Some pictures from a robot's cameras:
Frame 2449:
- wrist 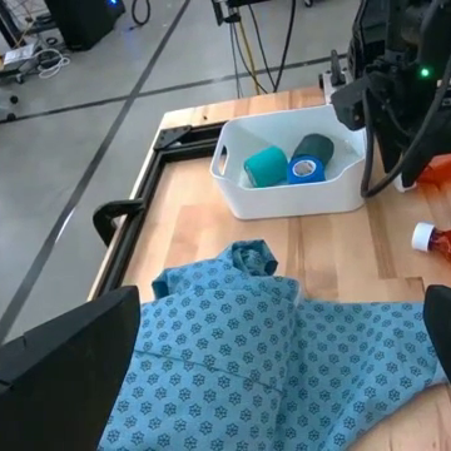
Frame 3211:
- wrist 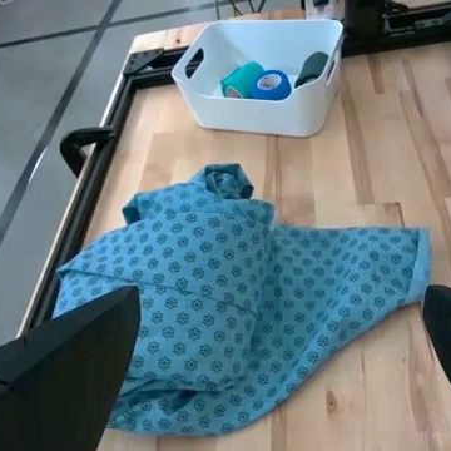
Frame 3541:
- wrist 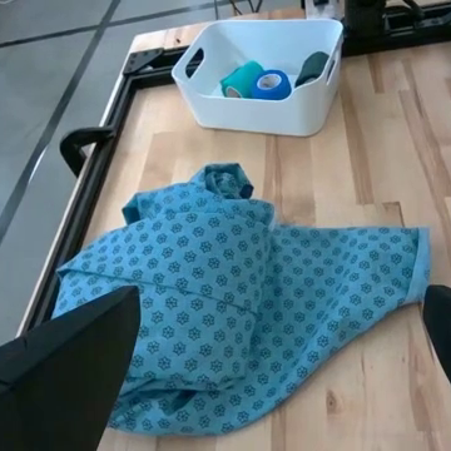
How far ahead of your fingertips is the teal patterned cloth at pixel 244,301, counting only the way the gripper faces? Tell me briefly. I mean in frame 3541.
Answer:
About 20 centimeters along the axis.
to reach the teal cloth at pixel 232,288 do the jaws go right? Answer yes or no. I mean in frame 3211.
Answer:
no
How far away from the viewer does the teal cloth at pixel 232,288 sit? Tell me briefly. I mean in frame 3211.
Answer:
About 33 centimeters from the camera.
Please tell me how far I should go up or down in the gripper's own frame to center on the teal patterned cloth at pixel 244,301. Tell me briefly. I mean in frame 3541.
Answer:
You need 11 centimeters down.
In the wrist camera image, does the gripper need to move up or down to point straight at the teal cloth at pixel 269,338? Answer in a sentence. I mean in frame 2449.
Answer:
Head down to aim at the teal cloth at pixel 269,338.
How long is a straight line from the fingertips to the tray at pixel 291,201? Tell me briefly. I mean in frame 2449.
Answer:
Something like 41 centimeters.
